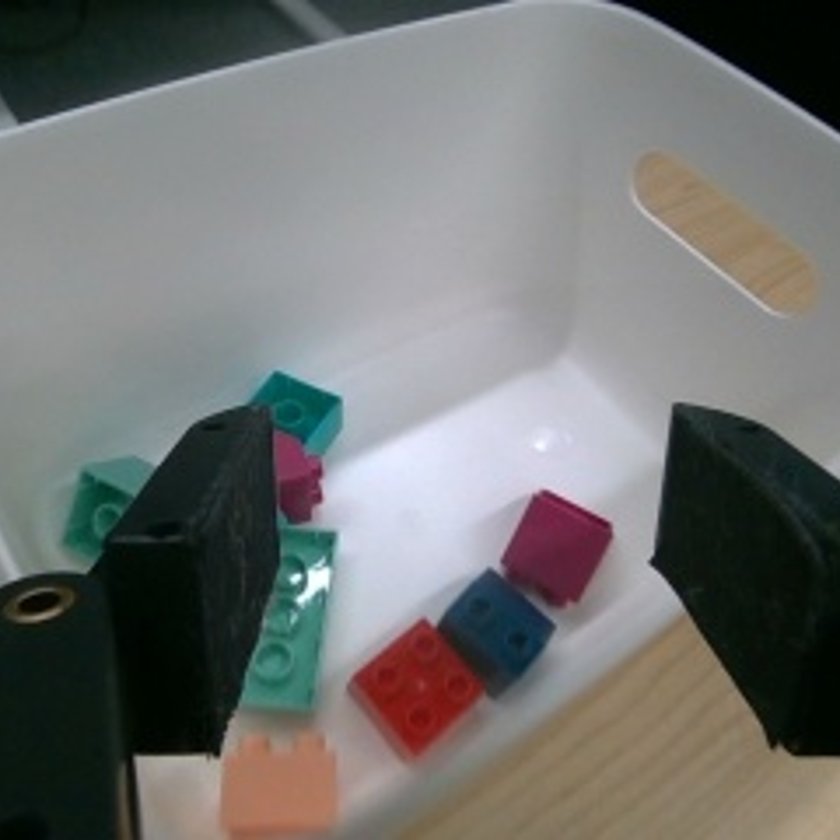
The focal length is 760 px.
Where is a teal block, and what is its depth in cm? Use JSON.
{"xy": [278, 691], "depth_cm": 23.9}
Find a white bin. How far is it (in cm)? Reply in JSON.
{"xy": [341, 215], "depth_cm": 27.9}
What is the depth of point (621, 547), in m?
0.301
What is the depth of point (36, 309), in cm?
22.4
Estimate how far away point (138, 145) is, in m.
0.210
